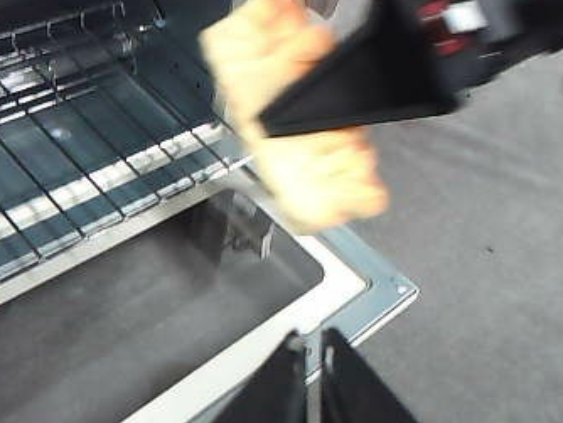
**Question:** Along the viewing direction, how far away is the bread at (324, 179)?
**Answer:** That's 29.9 cm.

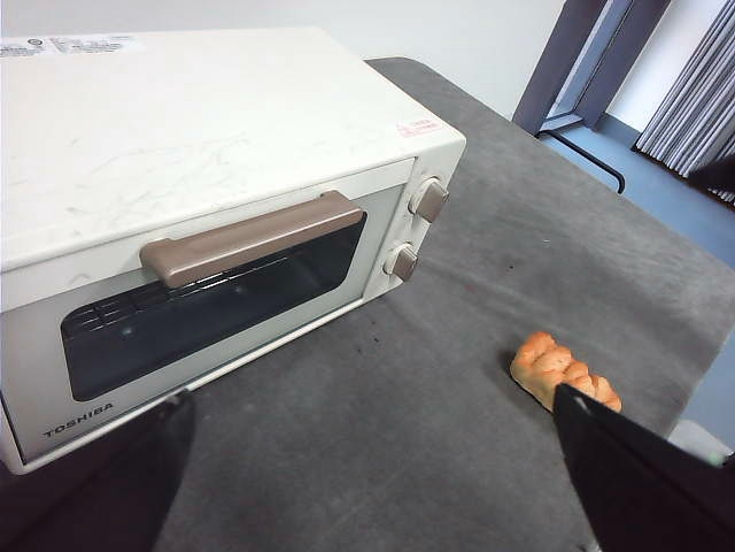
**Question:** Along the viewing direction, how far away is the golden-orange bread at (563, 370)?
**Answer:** That's 51.2 cm.

